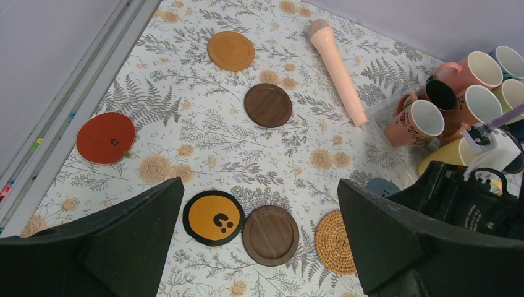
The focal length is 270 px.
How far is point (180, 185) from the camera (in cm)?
14.8
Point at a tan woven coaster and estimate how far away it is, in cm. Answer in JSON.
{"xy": [332, 244], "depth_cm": 42.4}
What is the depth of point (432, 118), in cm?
46.4
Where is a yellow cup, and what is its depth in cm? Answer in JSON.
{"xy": [508, 92], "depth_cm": 51.0}
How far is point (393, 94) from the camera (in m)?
0.575
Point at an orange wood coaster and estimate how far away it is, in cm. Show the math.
Position in the image: (230, 47)
Edge pixels: (208, 51), (254, 51)
Span in the image = 254 - 208 = 46 px
Physical span: about 8.8 cm
Distance from the camera = focal length * physical span / span in the image = 270 * 8.8 / 46 = 51.7 cm
